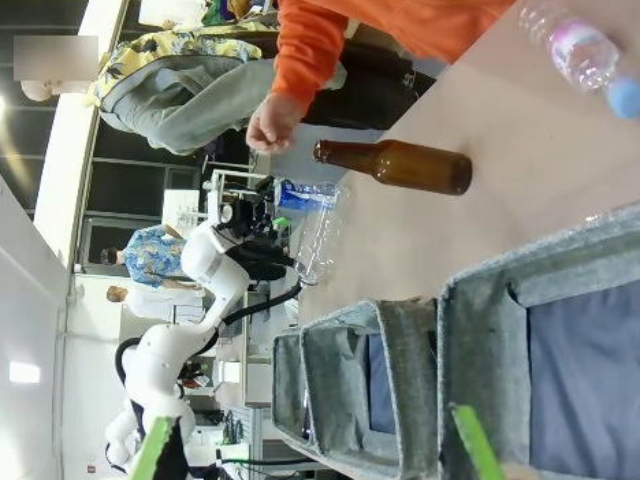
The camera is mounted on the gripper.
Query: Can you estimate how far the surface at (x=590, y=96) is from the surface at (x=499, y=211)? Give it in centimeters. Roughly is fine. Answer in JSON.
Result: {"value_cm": 17}
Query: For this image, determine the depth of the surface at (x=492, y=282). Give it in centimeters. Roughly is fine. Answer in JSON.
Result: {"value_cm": 46}
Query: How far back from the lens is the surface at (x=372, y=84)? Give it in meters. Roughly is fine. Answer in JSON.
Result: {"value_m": 1.39}
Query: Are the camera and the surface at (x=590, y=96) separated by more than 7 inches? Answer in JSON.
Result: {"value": true}
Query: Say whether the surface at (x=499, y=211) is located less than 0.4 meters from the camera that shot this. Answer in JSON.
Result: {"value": false}
